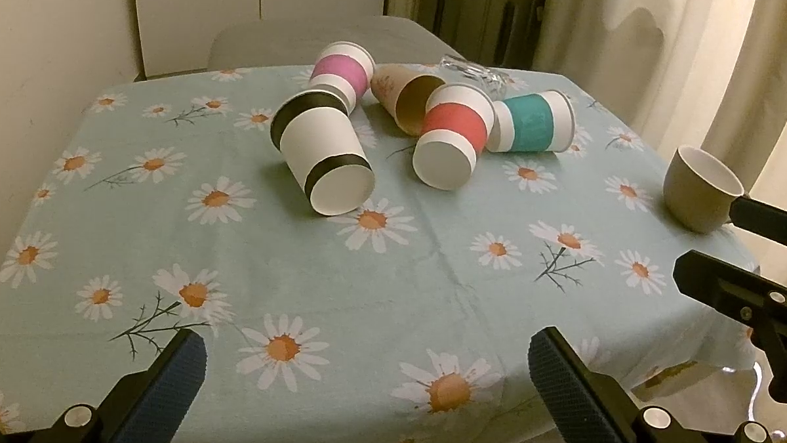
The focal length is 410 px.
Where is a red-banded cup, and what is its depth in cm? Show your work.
Position in the image: (460, 117)
Edges: (422, 128), (484, 145)
Apparent span = √((484 - 422)² + (145 - 128)²) = 64 px
True span ≈ 5.8 cm
Depth = focal length · true span / apparent span = 410 · 5.8 / 64 = 37.2 cm
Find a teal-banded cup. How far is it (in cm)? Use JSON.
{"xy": [540, 119], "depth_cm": 38.8}
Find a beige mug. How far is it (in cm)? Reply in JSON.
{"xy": [701, 188], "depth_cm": 31.7}
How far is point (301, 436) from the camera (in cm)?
19.8
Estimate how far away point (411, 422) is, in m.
0.21
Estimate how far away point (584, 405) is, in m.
0.08
